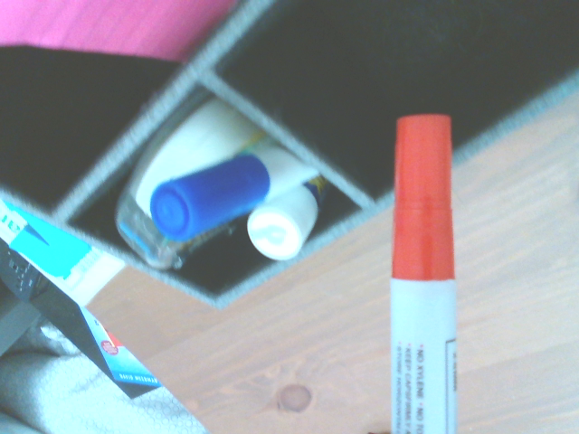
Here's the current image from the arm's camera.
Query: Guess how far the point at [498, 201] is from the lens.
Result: 25.9 centimetres.
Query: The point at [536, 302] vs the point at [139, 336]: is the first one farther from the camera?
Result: No.
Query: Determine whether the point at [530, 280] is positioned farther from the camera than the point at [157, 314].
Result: No.
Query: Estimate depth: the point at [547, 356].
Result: 29.8 centimetres.
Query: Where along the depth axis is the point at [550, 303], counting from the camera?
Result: 28.0 centimetres.
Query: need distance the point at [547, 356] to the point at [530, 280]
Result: 5.2 centimetres.
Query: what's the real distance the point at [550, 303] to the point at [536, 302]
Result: 0.7 centimetres.
